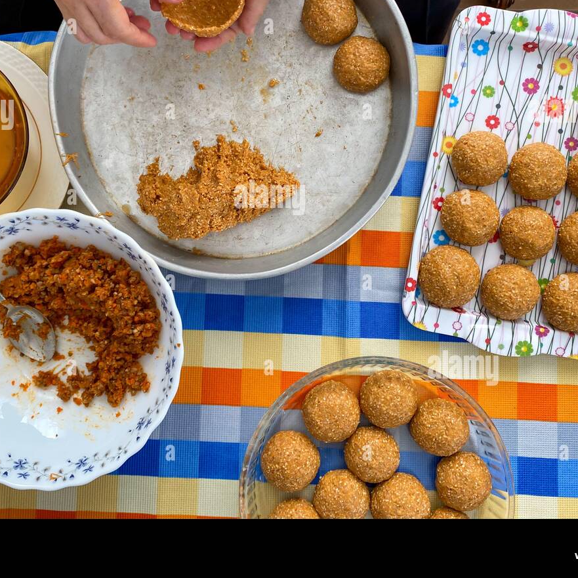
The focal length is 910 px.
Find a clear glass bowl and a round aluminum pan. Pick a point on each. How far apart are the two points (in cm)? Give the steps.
Clear glass bowl: pixel (409, 450), depth ≈ 85.3 cm
Round aluminum pan: pixel (348, 220), depth ≈ 84.9 cm
Offset across the image ≈ 22.3 cm
Depth offset = 85.3 − 84.9 = 0.4 cm
Distance = √(offset across the image² + depth offset²) = √(22.3² + 0.4²) = 22.3 cm
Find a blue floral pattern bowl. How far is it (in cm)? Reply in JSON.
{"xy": [0, 378], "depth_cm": 79.6}
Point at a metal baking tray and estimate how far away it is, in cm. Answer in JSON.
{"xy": [238, 107], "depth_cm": 85.2}
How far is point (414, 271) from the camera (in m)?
0.86
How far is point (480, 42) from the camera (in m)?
0.87
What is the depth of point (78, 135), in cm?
84.7
